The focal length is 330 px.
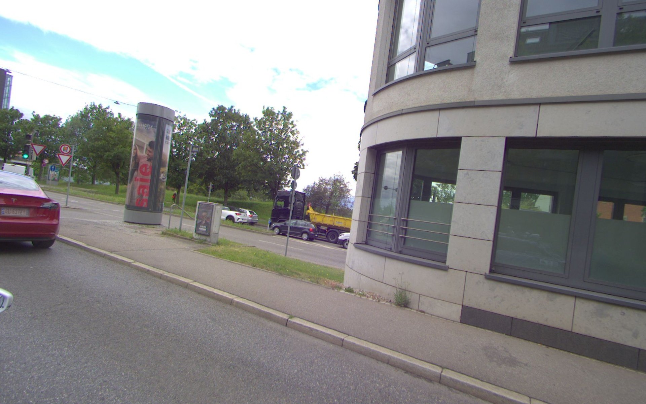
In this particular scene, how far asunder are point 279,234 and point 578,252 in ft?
76.1

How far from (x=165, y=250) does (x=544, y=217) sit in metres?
7.72

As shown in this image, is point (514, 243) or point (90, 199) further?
point (90, 199)

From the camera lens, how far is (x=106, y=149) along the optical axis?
131ft

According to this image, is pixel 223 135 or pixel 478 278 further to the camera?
pixel 223 135

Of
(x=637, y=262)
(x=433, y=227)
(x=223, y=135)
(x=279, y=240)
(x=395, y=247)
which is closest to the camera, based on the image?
(x=637, y=262)

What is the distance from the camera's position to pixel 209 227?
979 centimetres

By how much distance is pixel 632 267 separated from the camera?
4.25 metres

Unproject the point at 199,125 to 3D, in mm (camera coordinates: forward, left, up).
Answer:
(39269, 14819, 9740)

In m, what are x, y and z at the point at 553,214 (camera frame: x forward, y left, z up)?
(4.75, -3.28, -0.05)

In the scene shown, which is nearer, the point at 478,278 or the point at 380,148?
the point at 478,278

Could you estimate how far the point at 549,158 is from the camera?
6514 millimetres

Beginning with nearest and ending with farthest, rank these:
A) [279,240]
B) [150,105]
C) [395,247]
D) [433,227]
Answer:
1. [433,227]
2. [395,247]
3. [150,105]
4. [279,240]

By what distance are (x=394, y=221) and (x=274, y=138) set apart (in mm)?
26312

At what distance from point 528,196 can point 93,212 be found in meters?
23.6

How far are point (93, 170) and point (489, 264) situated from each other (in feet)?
207

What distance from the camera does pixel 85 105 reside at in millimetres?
54928

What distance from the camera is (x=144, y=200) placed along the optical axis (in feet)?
44.7

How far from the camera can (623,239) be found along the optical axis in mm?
4342

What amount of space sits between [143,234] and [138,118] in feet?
18.8

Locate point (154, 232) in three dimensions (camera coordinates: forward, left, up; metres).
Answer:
(11.47, 5.88, -0.72)

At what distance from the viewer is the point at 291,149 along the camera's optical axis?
3129cm

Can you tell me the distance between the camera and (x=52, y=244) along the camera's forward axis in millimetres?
6428
